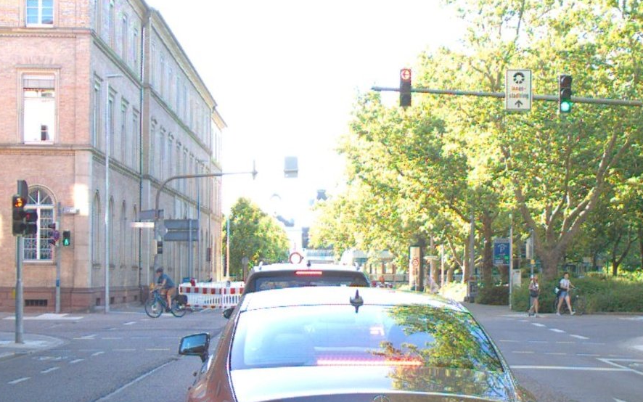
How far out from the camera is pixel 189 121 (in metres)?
74.0

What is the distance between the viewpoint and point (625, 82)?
152ft

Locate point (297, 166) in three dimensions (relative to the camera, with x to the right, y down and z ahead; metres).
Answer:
(-0.96, -1.35, 48.18)

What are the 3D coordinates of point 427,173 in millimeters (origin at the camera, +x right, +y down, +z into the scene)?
(6430, -1628, 71372)

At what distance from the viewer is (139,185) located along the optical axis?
56389mm

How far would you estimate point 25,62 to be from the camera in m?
44.8

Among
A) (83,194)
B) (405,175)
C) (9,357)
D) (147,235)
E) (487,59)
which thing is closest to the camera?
(9,357)

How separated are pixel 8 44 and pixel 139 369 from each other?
28.0 m

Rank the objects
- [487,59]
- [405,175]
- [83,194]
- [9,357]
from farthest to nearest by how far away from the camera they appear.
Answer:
1. [405,175]
2. [487,59]
3. [83,194]
4. [9,357]

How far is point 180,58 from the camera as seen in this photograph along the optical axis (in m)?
67.9

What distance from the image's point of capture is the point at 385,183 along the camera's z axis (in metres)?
72.0

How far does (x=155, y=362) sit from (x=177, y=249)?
160ft

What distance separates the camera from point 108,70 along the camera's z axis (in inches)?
1921

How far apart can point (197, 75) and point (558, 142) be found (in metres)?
33.2

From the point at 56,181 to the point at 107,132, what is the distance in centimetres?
260

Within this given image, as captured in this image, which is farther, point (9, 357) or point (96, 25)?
point (96, 25)

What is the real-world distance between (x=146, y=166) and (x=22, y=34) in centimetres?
1333

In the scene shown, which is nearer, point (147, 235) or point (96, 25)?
point (96, 25)

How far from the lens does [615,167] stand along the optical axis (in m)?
59.3

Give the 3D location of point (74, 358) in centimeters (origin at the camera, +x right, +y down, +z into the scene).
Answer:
(-458, 280, 2174)

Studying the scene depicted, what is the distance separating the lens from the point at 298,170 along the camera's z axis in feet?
158

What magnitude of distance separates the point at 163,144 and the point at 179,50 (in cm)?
588
